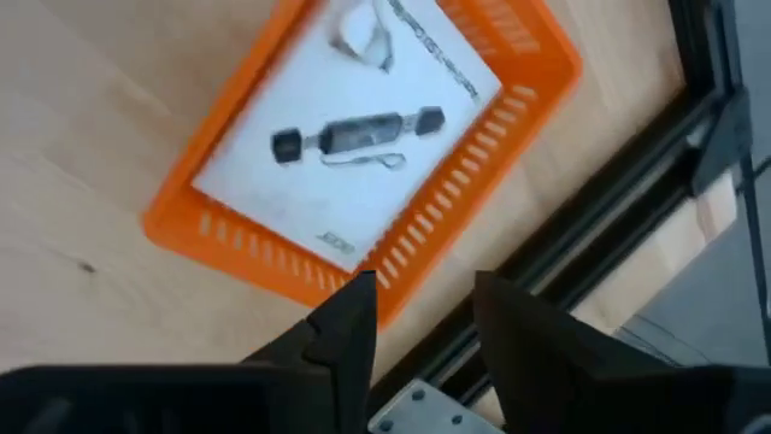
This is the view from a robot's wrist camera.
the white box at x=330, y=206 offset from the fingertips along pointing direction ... 10 cm
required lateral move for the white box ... left
